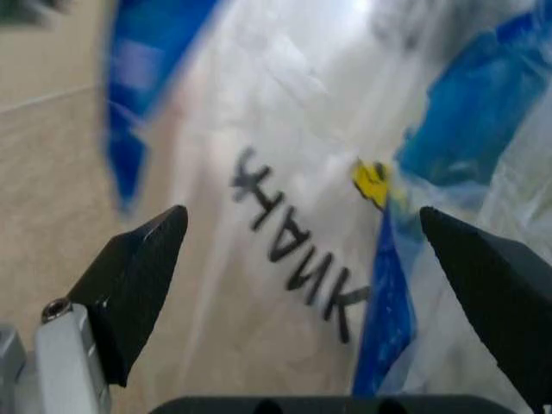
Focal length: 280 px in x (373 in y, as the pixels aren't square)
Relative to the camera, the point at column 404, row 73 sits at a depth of two hundred twelve millimetres.
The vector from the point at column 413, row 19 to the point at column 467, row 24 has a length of thirty-four millimetres.
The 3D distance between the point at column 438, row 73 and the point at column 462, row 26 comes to twenty-five millimetres.
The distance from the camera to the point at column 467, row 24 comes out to one hundred seventy-eight millimetres.
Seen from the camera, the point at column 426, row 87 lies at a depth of two hundred five millimetres.
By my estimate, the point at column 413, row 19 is one hundred ninety-nine millimetres from the camera.
